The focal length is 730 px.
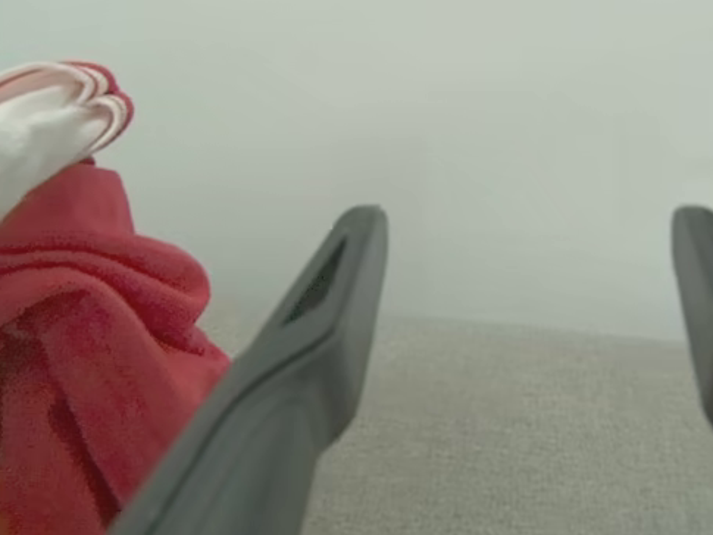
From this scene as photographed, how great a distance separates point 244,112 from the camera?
2.064 feet

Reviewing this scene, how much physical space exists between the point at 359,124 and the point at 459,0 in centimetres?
13.4

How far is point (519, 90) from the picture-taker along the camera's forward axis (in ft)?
1.849

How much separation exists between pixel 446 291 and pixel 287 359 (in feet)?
1.887

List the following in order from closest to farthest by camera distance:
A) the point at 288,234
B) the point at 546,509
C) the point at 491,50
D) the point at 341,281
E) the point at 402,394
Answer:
the point at 341,281
the point at 546,509
the point at 402,394
the point at 491,50
the point at 288,234

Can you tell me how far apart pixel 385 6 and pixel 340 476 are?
379 mm

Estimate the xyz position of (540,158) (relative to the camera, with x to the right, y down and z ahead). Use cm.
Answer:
(15.3, -9.2, 58.3)

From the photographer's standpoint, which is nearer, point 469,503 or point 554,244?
point 469,503

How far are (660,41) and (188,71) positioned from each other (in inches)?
15.39

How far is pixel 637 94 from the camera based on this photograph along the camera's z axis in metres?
0.541

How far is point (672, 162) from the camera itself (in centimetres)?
55.6

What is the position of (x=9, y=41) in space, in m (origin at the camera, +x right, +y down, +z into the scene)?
(-0.289, -0.192, 0.654)

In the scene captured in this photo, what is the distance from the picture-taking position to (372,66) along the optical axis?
586mm

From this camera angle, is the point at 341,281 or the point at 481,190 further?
the point at 481,190

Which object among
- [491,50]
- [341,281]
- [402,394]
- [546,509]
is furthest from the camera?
[491,50]

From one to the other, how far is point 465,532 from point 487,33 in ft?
1.286

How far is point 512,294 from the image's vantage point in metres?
0.641

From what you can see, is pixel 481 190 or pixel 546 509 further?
pixel 481 190

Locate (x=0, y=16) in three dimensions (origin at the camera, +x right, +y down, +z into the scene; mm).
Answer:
(-294, -211, 646)

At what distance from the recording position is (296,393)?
0.280ft

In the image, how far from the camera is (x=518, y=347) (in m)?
0.438

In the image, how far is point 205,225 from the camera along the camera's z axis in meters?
0.683

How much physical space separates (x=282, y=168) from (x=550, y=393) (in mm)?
344
